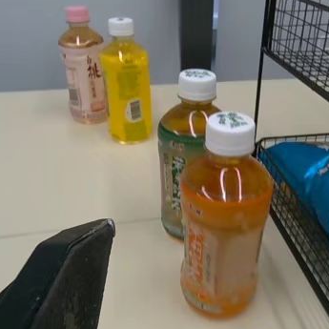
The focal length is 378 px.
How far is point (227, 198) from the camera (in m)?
0.226
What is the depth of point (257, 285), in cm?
31.8
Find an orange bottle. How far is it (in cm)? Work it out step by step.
Position in the image: (226, 224)
Endpoints: (182, 214), (267, 215)
Size in pixels = √((267 - 182)² + (215 - 214)²) = 85 px
Physical size ≈ 5.5 cm
Depth = focal length × physical size / size in pixels = 378 × 5.5 / 85 = 24.5 cm
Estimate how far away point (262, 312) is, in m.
0.297
